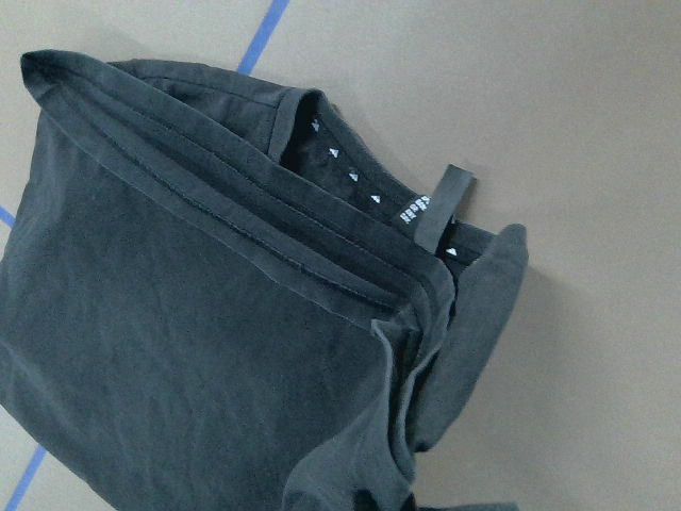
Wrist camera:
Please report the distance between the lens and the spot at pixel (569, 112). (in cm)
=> 28.0
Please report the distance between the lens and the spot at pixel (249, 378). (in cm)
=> 36.3
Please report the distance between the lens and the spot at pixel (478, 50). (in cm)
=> 28.9
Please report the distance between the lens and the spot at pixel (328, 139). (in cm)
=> 31.8
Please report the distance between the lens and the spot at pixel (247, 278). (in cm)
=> 35.2
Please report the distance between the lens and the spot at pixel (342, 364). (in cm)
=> 33.8
